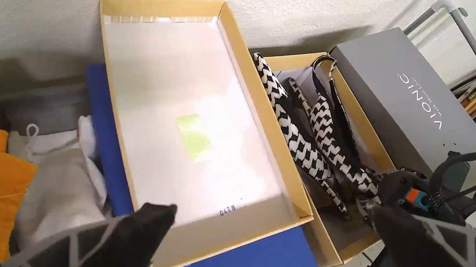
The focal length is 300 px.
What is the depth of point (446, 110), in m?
0.481
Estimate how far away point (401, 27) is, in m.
0.669
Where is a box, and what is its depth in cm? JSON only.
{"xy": [200, 136], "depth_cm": 31.2}
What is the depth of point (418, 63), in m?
0.515
